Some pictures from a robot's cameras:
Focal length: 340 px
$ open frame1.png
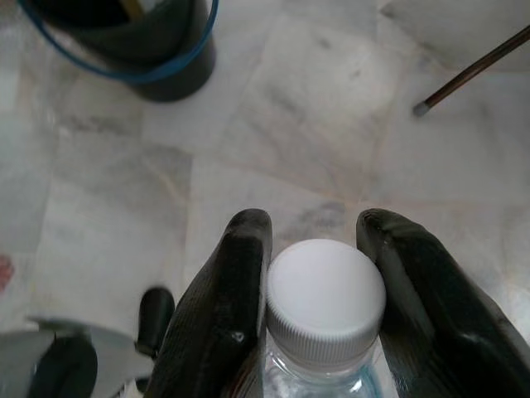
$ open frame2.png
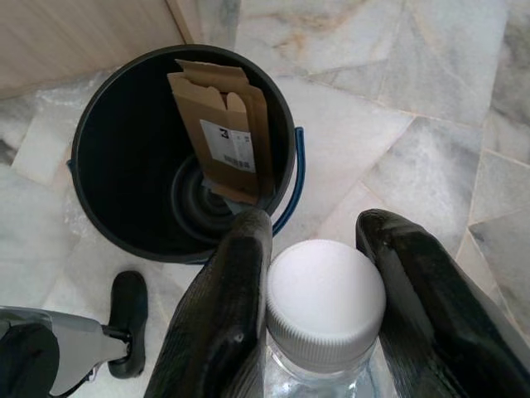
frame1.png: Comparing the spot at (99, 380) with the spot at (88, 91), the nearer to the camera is the spot at (99, 380).
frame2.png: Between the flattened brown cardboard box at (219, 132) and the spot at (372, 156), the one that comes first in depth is the flattened brown cardboard box at (219, 132).
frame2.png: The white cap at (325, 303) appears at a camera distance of 0.072 m.
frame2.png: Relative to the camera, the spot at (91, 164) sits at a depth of 0.451 m.
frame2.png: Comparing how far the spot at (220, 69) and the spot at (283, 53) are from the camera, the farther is the spot at (283, 53).
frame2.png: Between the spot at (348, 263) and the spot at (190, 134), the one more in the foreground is the spot at (348, 263).
